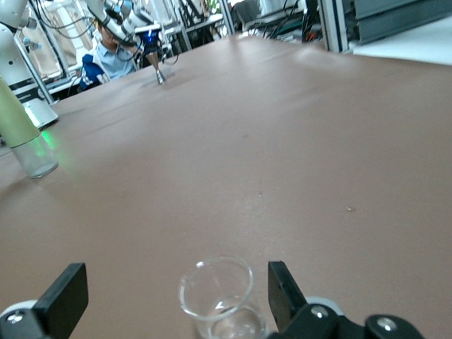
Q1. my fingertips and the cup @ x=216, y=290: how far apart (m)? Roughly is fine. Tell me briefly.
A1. Something like 0.12 meters.

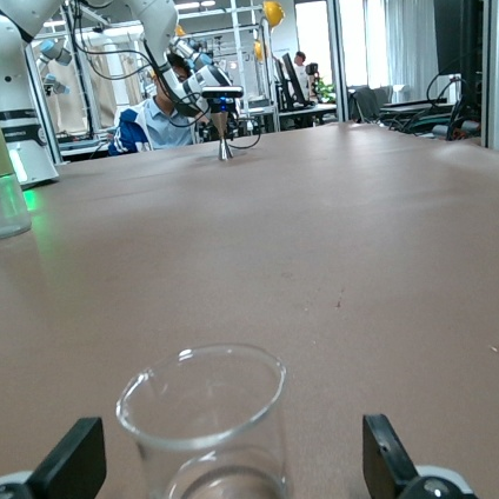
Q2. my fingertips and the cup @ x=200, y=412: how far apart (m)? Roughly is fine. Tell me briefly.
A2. Something like 0.06 meters.

